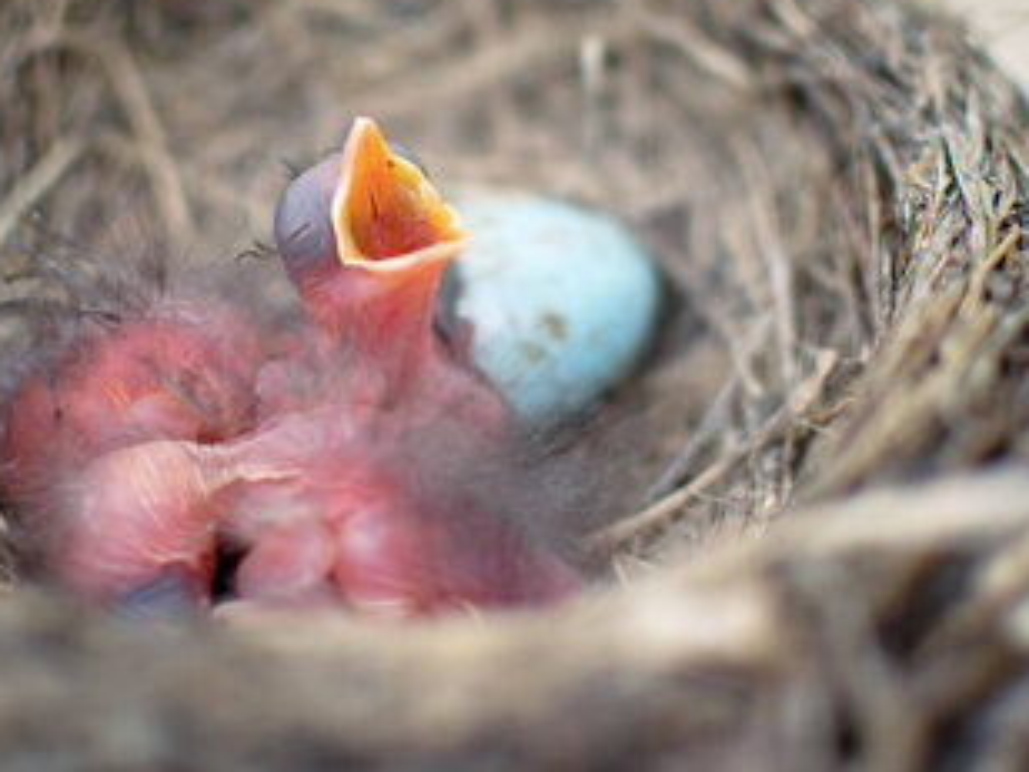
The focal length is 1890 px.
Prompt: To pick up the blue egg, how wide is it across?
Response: approx. 20 millimeters

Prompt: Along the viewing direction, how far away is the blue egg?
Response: approx. 167 millimeters

